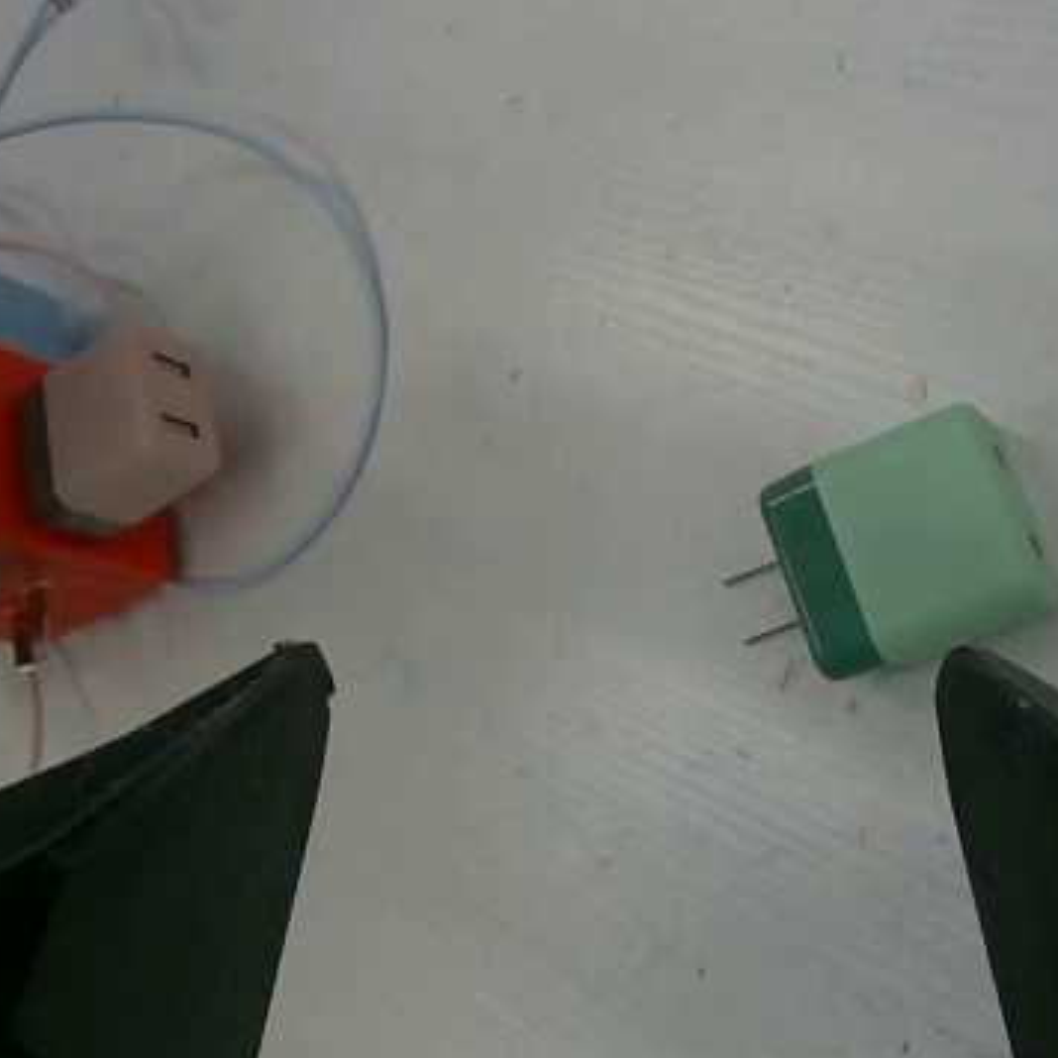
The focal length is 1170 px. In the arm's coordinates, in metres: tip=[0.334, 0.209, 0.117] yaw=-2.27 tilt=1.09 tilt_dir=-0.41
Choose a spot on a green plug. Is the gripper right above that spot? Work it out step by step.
Green plug: pixel (904, 539)
Where the gripper would land: (850, 684)
Gap right in the picture ≈ 0.014 m
Gap up in the picture ≈ 0.026 m
Picture right, in the arm's axes = (cos(yaw), sin(yaw)) = (cos(-2.27), sin(-2.27)) = (-0.644, -0.765)
Picture up, in the arm's axes = (-sin(yaw), cos(yaw)) = (0.765, -0.644)
Move = gap right × picture right + gap up × picture up = 0.014 × (-0.644, -0.765) + 0.026 × (0.765, -0.644) = (0.011, -0.027) m
Target = tip + move = (0.334, 0.209) + (0.011, -0.027) = (0.345, 0.182) m
Distance to move = √(0.011² + (-0.027)²) = 0.029 m
Lined up (within 0.02 m)? 0.029 ≥ 0.02, so no
